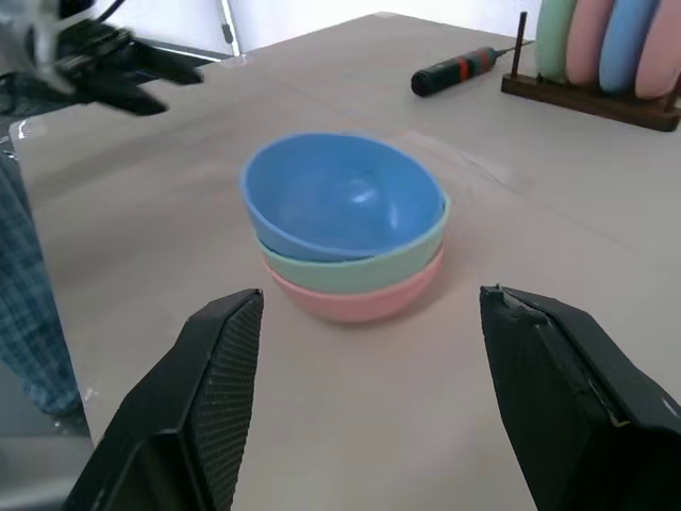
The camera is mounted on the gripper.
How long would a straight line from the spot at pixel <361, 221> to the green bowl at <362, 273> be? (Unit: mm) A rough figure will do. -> 93 mm
